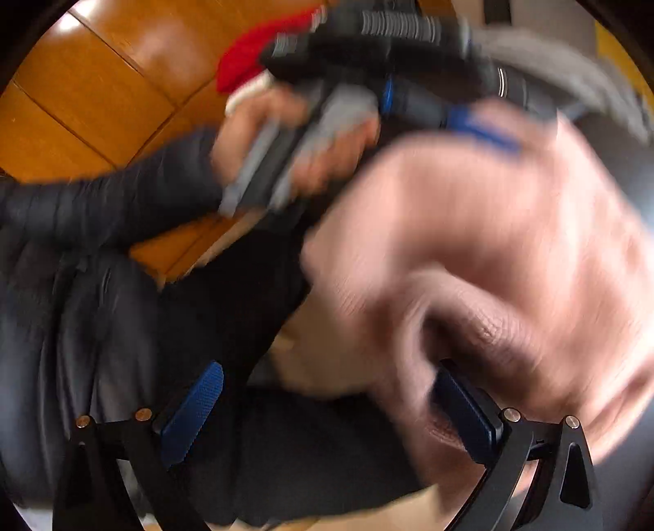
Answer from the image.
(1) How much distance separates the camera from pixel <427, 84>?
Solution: Around 0.293 m
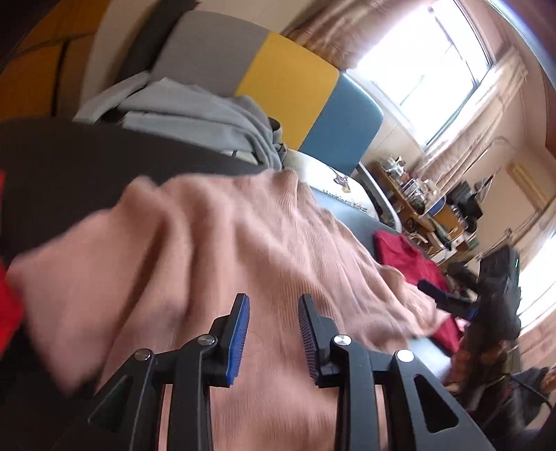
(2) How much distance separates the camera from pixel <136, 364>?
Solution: Around 0.057 m
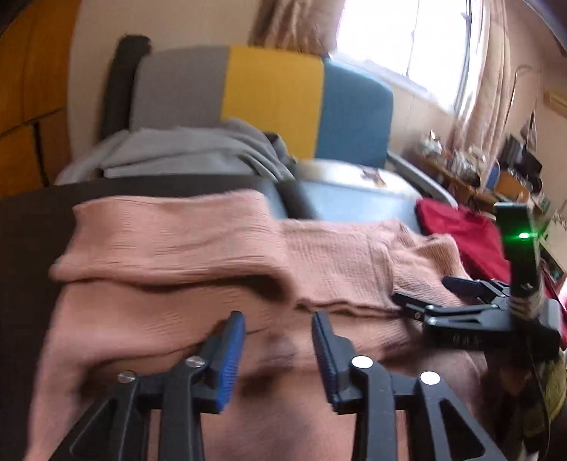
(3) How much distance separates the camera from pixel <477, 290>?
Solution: Around 0.185 m
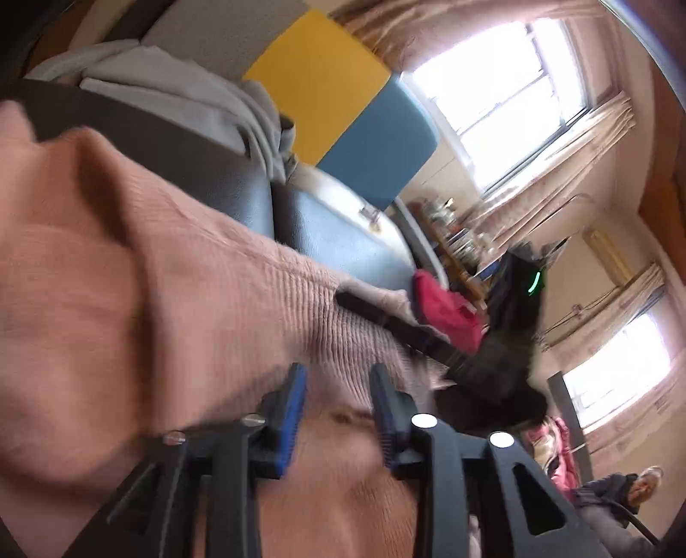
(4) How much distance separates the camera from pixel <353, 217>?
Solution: Around 0.708 m
